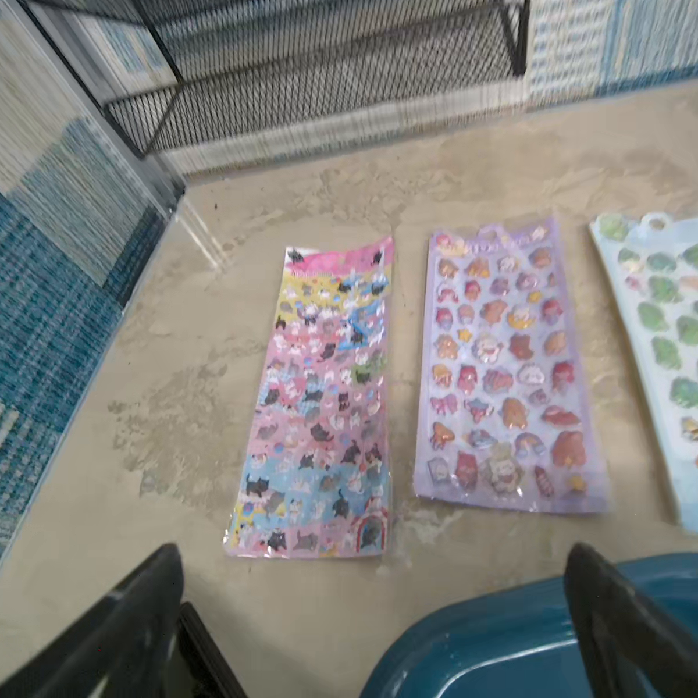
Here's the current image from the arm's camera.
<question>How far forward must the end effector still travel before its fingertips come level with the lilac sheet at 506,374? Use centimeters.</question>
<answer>14.2 cm.</answer>
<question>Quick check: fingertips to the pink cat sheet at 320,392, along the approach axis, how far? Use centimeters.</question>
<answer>15.5 cm.</answer>
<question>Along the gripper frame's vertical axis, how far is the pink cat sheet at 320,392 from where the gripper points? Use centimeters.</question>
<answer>Down by 5.9 cm.</answer>
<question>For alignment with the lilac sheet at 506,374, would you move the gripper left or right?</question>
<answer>Right.</answer>
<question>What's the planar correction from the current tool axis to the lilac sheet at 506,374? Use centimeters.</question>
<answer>Right by 8.0 cm, down by 3.8 cm.</answer>
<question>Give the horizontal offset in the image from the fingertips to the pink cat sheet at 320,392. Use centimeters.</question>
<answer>Left by 3.7 cm.</answer>
